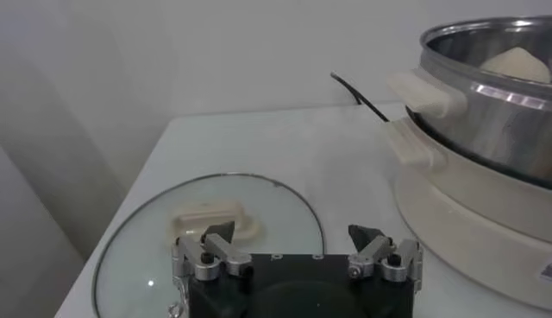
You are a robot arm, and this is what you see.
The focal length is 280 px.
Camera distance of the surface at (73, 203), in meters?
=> 0.800 meters
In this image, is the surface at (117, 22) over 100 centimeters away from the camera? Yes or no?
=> no
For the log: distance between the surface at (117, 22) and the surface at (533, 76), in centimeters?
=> 67.6 centimeters
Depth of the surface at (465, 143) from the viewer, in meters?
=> 0.262 meters
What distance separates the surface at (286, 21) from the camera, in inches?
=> 22.7 inches
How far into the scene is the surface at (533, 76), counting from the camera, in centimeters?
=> 32.2 centimeters
